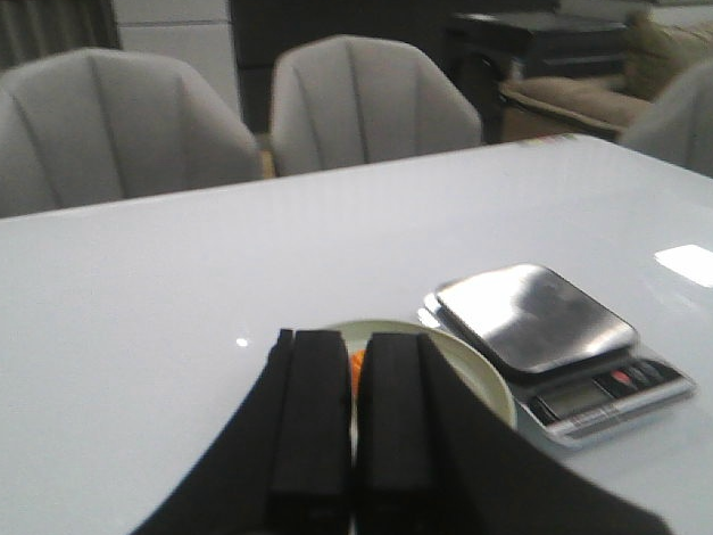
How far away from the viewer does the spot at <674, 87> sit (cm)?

roughly 106.3 cm

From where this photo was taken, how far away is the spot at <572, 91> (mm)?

roughly 1725 mm

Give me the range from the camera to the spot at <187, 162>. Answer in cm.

roughly 108.8 cm

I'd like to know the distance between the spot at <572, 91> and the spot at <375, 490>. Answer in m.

roughly 1.870 m

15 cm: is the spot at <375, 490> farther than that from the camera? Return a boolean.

false

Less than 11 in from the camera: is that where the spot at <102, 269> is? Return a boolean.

false

